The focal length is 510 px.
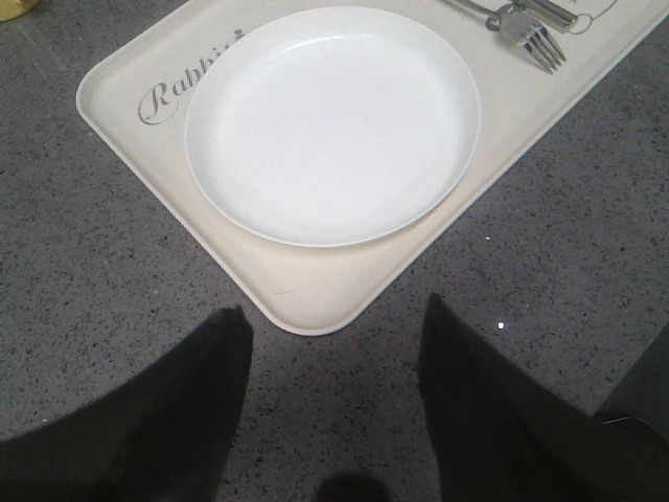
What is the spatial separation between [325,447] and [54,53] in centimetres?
35.9

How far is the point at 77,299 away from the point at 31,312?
28mm

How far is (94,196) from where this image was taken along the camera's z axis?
0.34 m

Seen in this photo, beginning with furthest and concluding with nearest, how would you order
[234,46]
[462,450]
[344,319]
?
[234,46] → [344,319] → [462,450]

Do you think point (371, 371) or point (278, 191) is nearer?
point (371, 371)

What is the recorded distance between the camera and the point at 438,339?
4.29 inches

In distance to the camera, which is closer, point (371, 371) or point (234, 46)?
point (371, 371)

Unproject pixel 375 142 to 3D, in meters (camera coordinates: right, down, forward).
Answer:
(0.026, -0.055, 0.329)

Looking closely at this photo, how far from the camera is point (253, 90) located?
358 millimetres

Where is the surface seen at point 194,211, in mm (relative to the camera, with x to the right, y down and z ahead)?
(-88, -10, 321)

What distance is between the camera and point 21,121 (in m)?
0.38

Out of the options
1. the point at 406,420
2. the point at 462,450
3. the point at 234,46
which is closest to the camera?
the point at 462,450

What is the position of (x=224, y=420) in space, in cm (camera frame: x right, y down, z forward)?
(-2.3, 3.9, 10.5)

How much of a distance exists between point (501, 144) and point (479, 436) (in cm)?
26.1

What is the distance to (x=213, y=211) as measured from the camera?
12.60 inches

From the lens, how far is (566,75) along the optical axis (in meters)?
0.34

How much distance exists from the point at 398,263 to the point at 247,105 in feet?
0.51

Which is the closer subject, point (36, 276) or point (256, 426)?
point (256, 426)

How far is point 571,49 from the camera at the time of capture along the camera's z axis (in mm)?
349

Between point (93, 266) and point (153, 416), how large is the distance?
268 mm

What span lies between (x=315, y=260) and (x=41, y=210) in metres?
0.19

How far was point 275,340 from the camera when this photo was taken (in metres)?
0.28

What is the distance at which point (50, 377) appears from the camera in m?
0.29
